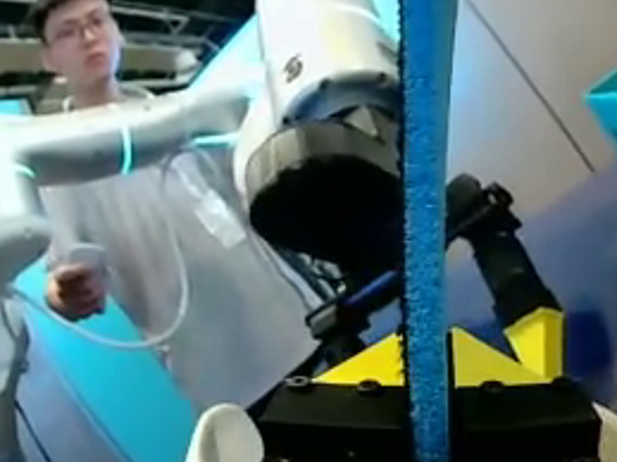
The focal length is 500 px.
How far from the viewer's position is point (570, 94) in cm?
159.7

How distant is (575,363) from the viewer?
337 mm

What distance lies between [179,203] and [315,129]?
0.78 m

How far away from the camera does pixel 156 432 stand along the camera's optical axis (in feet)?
7.91

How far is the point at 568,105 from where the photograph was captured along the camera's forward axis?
1625 mm

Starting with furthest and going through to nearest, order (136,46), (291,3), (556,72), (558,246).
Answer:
1. (136,46)
2. (556,72)
3. (558,246)
4. (291,3)

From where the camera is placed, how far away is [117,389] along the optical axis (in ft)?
7.85

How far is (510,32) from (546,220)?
120.7 centimetres

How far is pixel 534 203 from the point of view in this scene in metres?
1.81

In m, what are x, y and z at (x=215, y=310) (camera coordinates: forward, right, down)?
(0.954, -0.182, 0.155)

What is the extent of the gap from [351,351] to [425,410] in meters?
0.20

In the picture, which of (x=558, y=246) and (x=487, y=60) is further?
(x=487, y=60)

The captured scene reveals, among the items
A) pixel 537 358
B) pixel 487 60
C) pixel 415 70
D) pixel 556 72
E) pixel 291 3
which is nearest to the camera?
pixel 415 70

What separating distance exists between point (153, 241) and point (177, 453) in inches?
75.45

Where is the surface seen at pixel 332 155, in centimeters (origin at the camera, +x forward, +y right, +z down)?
(21.8, 1.0, -3.3)

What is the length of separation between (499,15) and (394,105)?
165.4 centimetres

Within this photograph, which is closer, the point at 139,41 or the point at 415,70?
the point at 415,70

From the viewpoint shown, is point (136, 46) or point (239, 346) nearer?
point (239, 346)

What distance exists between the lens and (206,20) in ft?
23.13

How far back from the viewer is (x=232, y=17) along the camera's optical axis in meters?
7.02

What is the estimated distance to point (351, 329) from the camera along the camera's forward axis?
28.0cm

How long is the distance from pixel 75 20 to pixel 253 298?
671 millimetres

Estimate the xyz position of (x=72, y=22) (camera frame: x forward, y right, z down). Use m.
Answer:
(0.906, -0.518, -0.396)
